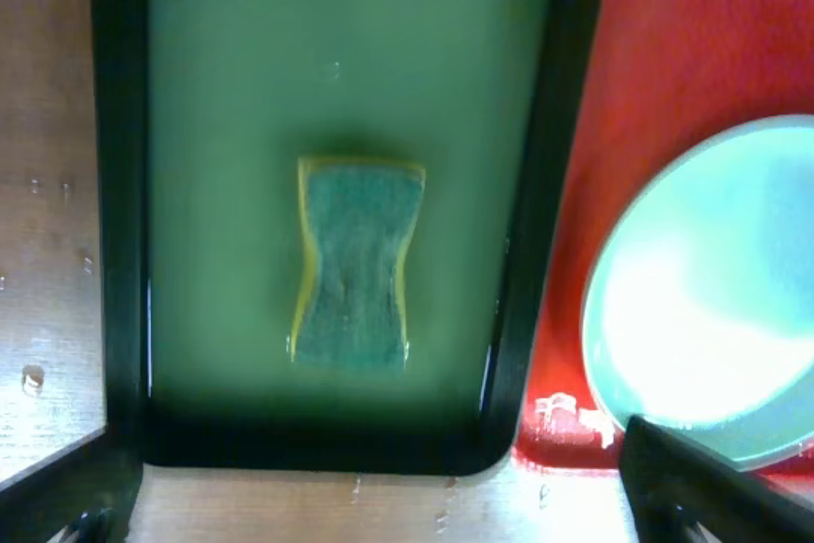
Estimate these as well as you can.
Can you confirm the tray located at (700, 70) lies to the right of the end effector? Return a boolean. true
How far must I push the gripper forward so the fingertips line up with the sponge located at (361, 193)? About 133 mm, forward only.
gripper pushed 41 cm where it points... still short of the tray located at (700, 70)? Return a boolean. false
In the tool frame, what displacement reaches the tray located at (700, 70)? You'd move 154 mm right, 57 mm up and 184 mm forward.
